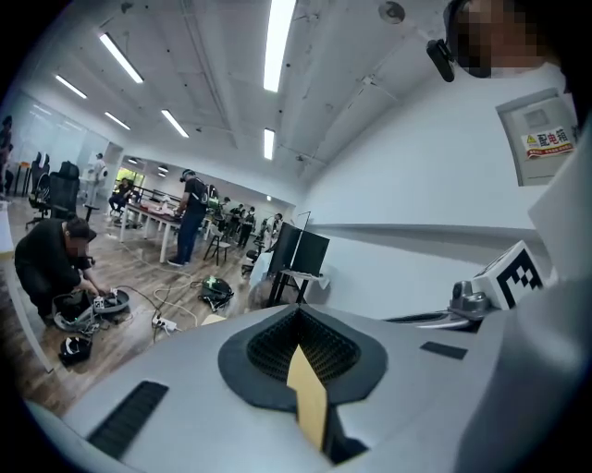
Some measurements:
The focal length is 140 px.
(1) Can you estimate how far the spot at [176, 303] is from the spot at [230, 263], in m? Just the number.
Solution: 1.93
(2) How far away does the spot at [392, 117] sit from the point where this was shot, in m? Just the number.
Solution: 1.24
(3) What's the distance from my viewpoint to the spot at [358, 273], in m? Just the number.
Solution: 1.38
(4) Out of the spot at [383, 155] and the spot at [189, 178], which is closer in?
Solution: spot at [383, 155]
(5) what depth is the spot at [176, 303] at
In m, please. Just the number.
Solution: 1.19
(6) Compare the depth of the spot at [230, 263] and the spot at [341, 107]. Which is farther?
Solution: spot at [230, 263]
